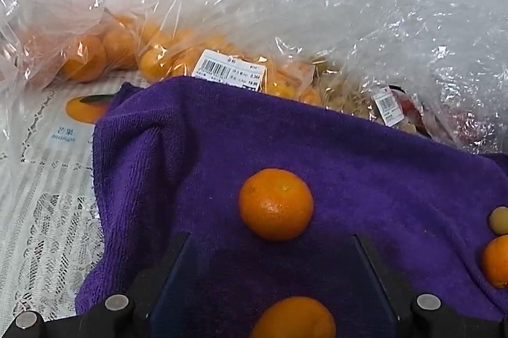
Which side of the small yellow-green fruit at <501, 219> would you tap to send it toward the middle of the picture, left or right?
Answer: right
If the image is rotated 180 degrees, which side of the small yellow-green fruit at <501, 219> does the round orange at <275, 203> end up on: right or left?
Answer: right
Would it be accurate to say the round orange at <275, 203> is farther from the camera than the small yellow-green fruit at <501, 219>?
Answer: no
